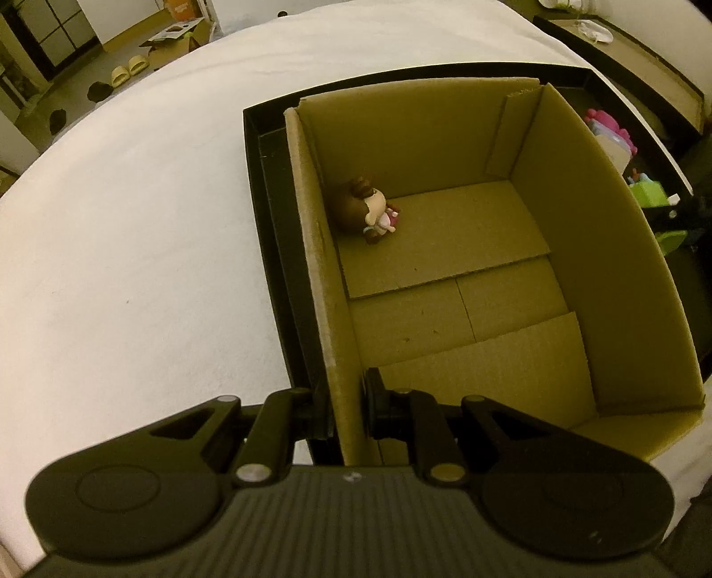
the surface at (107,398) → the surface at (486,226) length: 31.2 cm.
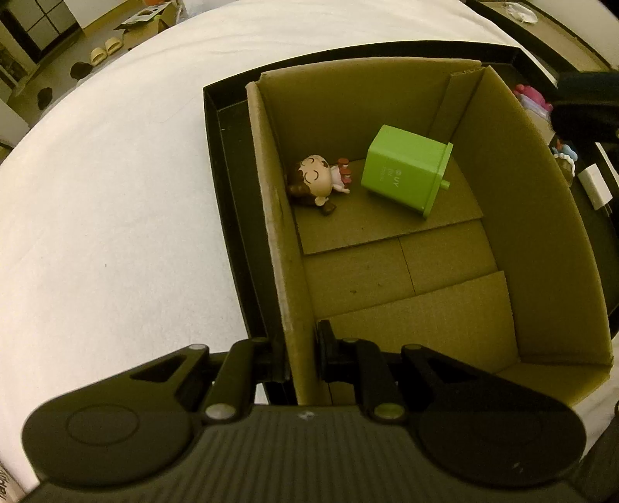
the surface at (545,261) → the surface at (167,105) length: 38.2 cm.
